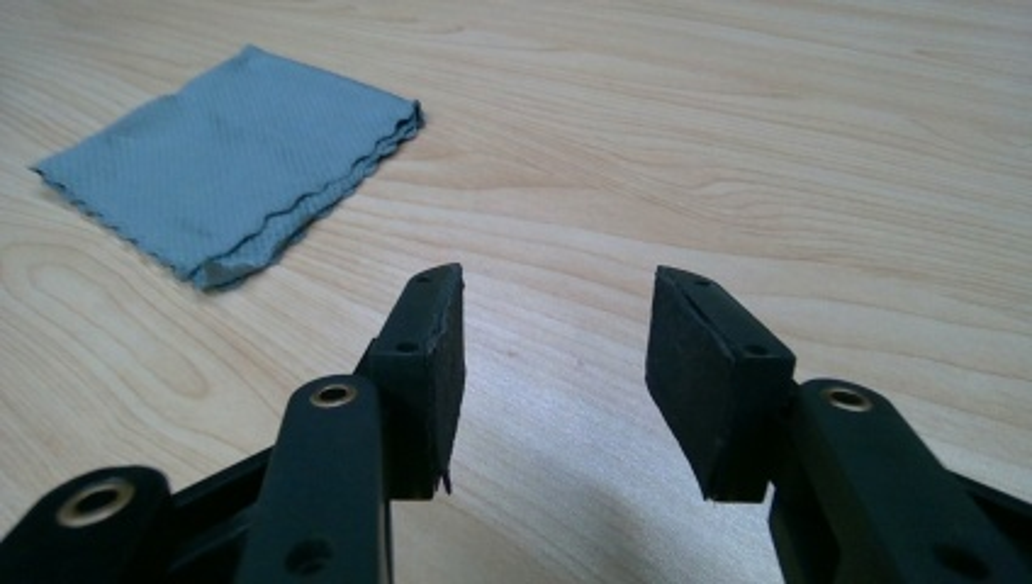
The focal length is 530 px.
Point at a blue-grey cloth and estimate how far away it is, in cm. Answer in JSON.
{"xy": [210, 176], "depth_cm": 21.7}
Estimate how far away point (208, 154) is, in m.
0.227
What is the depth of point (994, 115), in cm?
21.2
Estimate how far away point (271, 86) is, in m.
0.258
